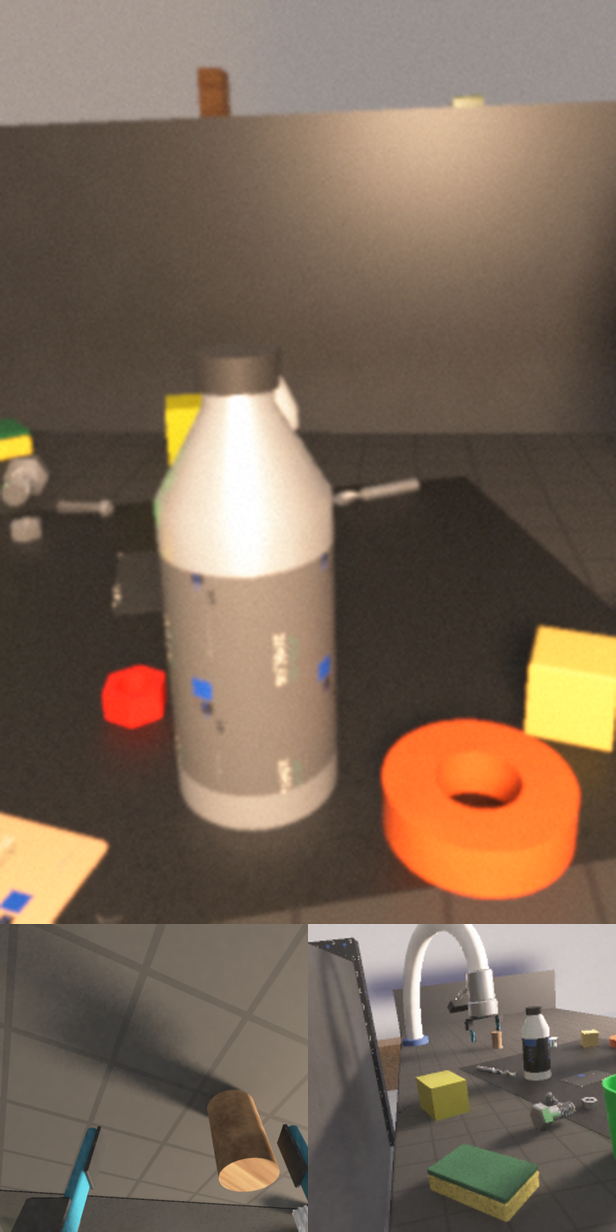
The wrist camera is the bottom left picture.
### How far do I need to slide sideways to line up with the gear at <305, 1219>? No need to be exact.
Right: 10cm.

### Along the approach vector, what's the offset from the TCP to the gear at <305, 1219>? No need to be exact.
2cm.

